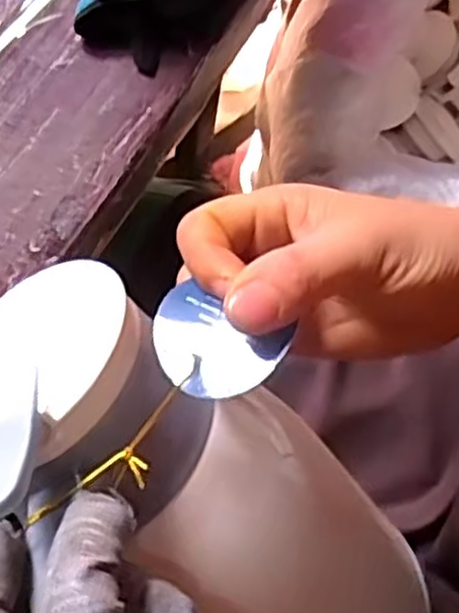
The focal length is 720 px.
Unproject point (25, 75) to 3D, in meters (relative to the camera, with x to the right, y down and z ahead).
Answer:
(-0.133, -0.150, 0.446)

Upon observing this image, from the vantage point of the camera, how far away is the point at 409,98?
740 mm

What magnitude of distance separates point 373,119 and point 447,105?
0.606ft

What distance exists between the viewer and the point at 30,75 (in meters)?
0.446

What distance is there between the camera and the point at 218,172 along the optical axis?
3.898 ft

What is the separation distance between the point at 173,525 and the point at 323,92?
0.391m

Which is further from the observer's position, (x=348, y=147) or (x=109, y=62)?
(x=348, y=147)

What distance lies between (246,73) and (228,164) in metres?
0.161

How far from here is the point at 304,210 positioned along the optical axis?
280 millimetres

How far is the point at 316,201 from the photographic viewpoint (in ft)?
0.925

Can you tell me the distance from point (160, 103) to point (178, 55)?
3.9 cm

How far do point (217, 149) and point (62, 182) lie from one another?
0.777m

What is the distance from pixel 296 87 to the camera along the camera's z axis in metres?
0.571

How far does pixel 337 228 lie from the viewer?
0.872 feet

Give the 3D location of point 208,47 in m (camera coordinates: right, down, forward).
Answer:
(-0.013, -0.174, 0.466)

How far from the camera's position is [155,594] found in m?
0.247

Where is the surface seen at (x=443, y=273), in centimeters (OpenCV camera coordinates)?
(7.7, -1.4, 27.3)

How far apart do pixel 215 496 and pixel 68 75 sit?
286 mm

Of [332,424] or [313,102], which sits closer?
[332,424]

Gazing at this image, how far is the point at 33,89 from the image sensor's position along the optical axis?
44.3 centimetres
